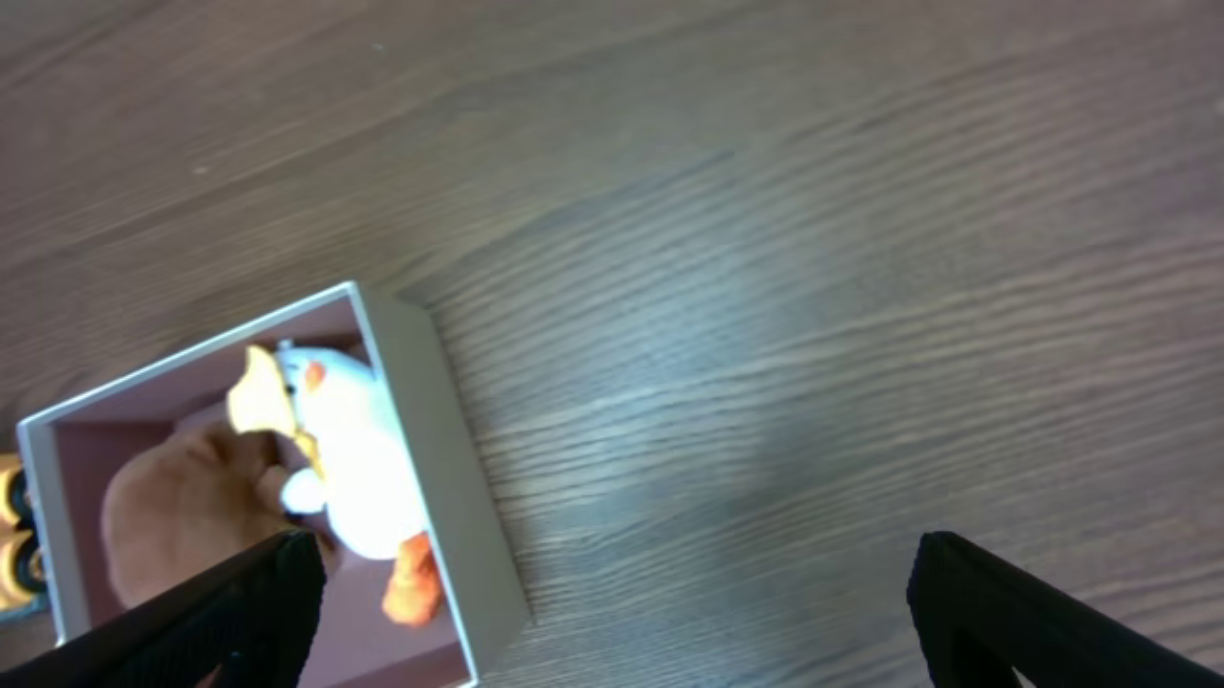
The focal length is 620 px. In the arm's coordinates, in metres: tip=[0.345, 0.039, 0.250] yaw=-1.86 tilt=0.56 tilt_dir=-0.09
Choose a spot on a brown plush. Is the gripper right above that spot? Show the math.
Brown plush: pixel (194, 494)
Going straight down, the gripper lands at: (665, 459)
Offset right in the picture ≈ -0.236 m
Offset up in the picture ≈ -0.018 m
Picture right, in the arm's axes = (cos(yaw), sin(yaw)) = (cos(-1.86), sin(-1.86)) = (-0.285, -0.958)
Picture up, in the arm's axes = (-sin(yaw), cos(yaw)) = (0.958, -0.285)
Move = offset right × picture right + offset up × picture up = -0.236 × (-0.285, -0.958) + (-0.018) × (0.958, -0.285) = (0.050, 0.231) m
New position = tip + move = (0.345, 0.039) + (0.050, 0.231) = (0.395, 0.270) m
Distance to move = √(0.050² + 0.231²) = 0.236 m
Lined up (within 0.02 m)? 0.236 ≥ 0.02, so no
